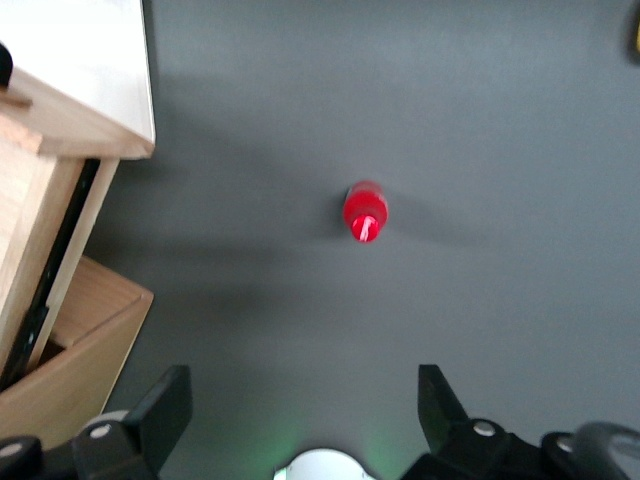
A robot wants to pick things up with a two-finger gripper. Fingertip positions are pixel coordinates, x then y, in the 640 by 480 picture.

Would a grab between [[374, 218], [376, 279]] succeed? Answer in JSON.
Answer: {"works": false, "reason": "finger_hits_object"}

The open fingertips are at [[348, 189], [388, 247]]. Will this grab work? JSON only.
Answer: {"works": true}

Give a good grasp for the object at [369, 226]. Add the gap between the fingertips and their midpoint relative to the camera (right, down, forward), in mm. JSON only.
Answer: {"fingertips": [[340, 217], [390, 213]], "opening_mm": 51, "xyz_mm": [41, -25, 395]}

